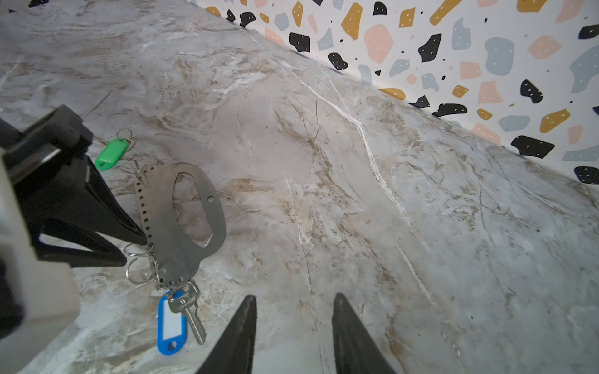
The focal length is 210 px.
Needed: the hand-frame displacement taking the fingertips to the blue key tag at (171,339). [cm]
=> left by 10.6 cm, down by 11.0 cm, forward by 4.7 cm
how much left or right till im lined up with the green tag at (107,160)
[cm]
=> left by 23.4 cm
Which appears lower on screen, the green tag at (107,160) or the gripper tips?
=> the gripper tips
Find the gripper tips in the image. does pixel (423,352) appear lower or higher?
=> lower
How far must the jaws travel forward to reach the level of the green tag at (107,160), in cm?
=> about 19.1 cm
